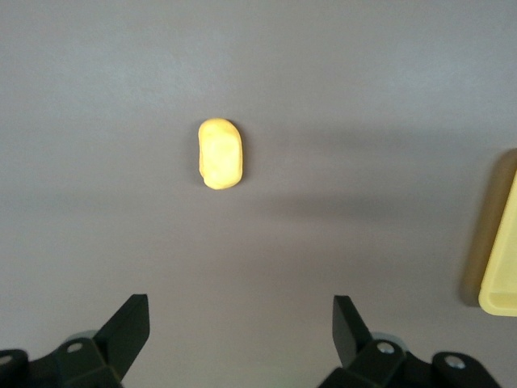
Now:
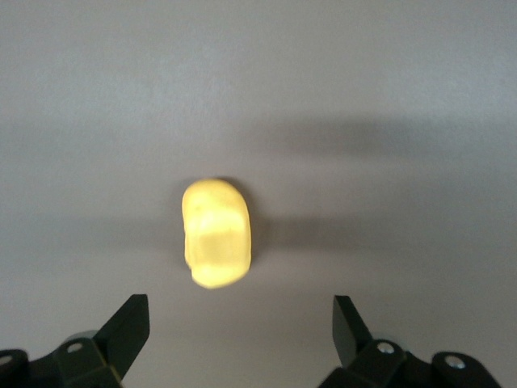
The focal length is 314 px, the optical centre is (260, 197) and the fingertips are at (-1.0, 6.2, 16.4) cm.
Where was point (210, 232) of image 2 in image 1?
[217, 150]
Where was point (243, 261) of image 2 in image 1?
[239, 172]
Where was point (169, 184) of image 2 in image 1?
[188, 123]
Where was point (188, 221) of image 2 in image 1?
[202, 142]
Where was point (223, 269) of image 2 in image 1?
[224, 175]
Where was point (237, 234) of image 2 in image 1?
[235, 152]
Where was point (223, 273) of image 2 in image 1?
[224, 178]
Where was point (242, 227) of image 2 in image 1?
[237, 149]
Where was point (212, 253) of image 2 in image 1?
[218, 163]
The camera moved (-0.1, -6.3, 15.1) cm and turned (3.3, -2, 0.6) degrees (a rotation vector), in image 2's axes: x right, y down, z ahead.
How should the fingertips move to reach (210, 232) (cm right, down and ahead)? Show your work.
Same point in image 1: (217, 150)
Lens distortion: small
Without the rotation = (217, 150) rotated by (-3.3, 2, -0.6) degrees = (228, 169)
Shift in y = 169 − 232 = -63 px
Pixels from centre = 169 − 197 = -28 px
Depth = (focal length × move down − pixels from centre × move ahead) / shift = (314 × (-6.3) − (-28) × 15.1) / (-63) = (-1978.2 − (-422.8)) / (-63) = -1555.4 / (-63) = 24.7 cm
Right of the camera = (x − centre x) × depth / focal length = (210 − 260) × 24.7 / 314 = -3.9 cm
Down from the camera = (y − centre y) × depth / focal length = (232 − 197) × 24.7 / 314 = 2.8 cm
Offset = (right, down, depth) − fingertips = (-3.9, 2.8, 24.7) − (-1.0, 6.2, 16.4) = (-2.9, -3.4, 8.3) cm
Would closing now pinch that exact spot? no
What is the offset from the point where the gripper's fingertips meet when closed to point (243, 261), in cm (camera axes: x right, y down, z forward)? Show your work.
Same point in image 1: (239, 172)
Lens distortion: small
Without the rotation = (239, 172) rotated by (-3.3, 2, -0.6) degrees = (250, 190)
Shift in y = 190 − 261 = -71 px
Pixels from centre = 190 − 197 = -7 px
Depth = (focal length × move down − pixels from centre × move ahead) / shift = (314 × (-6.3) − (-7) × 15.1) / (-71) = (-1978.2 − (-105.7)) / (-71) = -1872.5 / (-71) = 26.4 cm
Right of the camera = (x − centre x) × depth / focal length = (243 − 260) × 26.4 / 314 = -1.4 cm
Down from the camera = (y − centre y) × depth / focal length = (261 − 197) × 26.4 / 314 = 5.4 cm
Offset = (right, down, depth) − fingertips = (-1.4, 5.4, 26.4) − (-1.0, 6.2, 16.4) = (-0.4, -0.8, 10.0) cm
Would closing now pinch that exact spot? no
